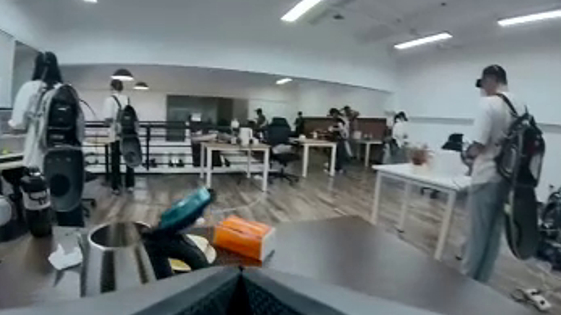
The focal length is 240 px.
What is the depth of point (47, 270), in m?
0.402
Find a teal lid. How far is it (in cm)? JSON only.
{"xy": [181, 215], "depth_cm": 26.6}
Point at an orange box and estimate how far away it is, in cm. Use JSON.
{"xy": [246, 238], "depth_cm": 55.2}
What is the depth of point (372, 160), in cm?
504.9
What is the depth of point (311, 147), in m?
5.117
